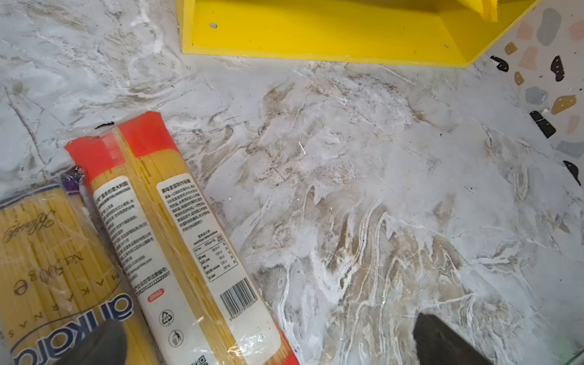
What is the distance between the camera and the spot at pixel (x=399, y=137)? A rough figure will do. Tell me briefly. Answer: The camera sees the spot at pixel (x=399, y=137) at a depth of 42 cm.
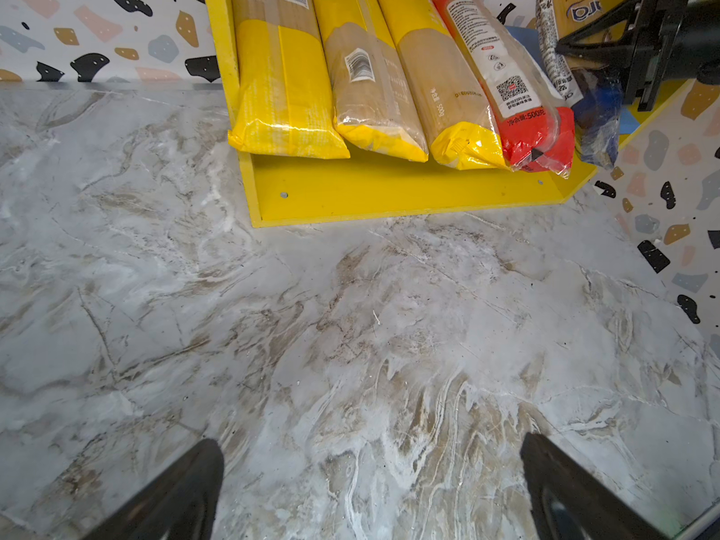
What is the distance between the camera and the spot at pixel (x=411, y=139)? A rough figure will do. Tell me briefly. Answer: The camera sees the spot at pixel (x=411, y=139) at a depth of 27 cm.
